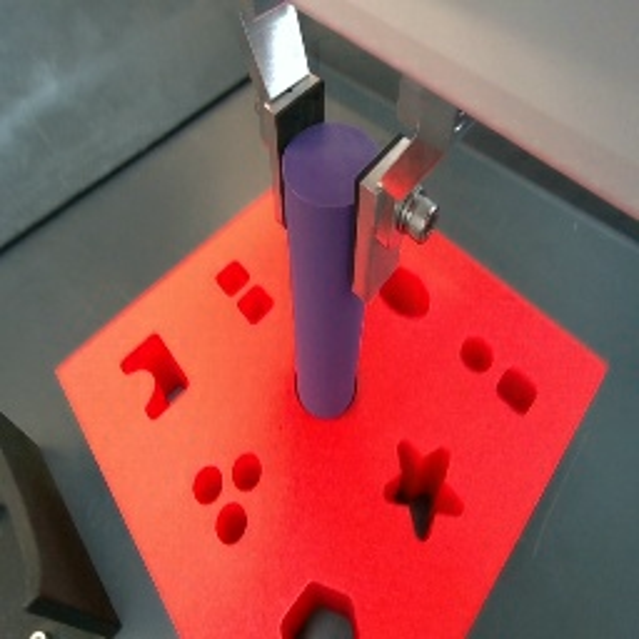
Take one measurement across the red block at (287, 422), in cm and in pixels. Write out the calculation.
Real size ≈ 24.7 cm
Edge pixels: (107, 326), (512, 543)
Apparent size = √((512 − 107)² + (543 − 326)²) = 459 px
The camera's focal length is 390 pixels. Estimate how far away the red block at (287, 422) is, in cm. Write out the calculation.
Depth = focal length × real size ÷ apparent size = 390 × 24.7 ÷ 459 = 21.0 cm
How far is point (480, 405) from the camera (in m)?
0.211
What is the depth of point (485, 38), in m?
0.069
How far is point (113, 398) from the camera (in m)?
0.225
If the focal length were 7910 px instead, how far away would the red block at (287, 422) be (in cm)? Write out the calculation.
Depth = focal length × real size ÷ apparent size = 7910 × 24.7 ÷ 459 = 425.7 cm
